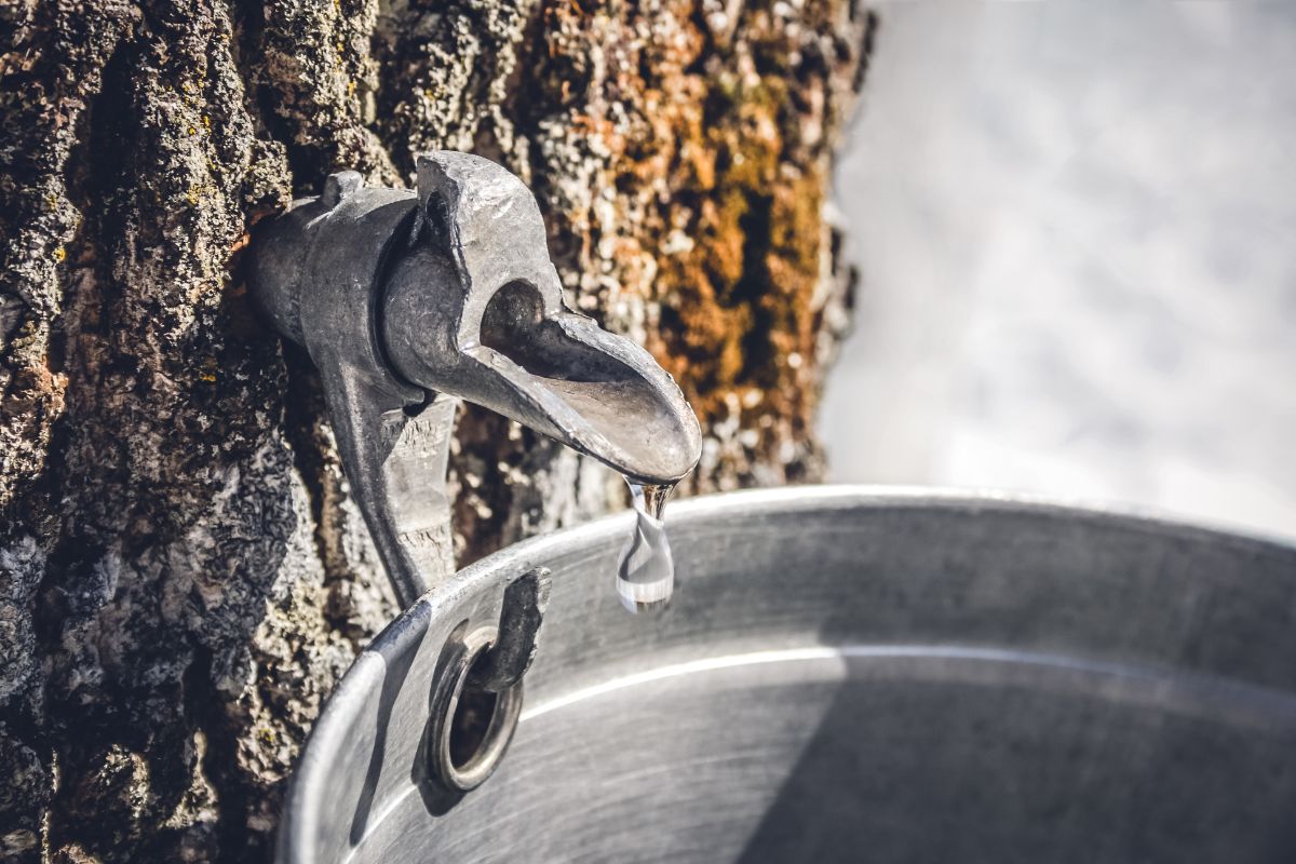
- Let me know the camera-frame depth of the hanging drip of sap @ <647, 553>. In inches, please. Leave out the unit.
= 8
